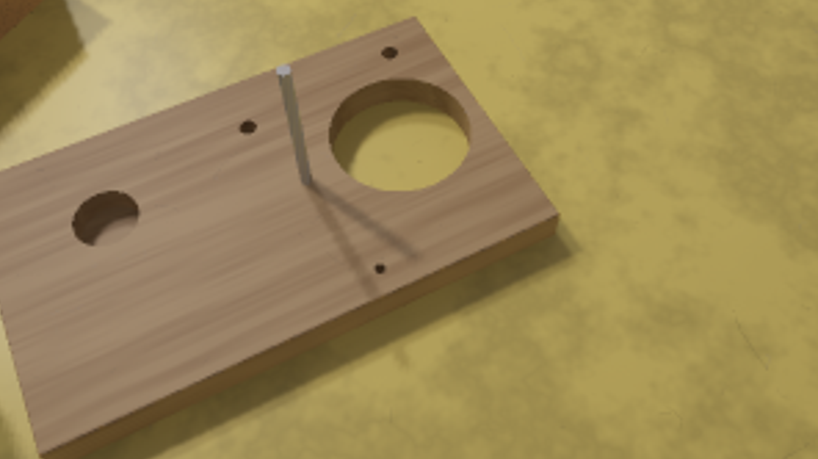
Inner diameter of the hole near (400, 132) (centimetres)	5
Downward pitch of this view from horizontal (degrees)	58
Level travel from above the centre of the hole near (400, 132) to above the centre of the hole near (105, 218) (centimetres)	11
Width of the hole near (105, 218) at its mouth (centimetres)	2
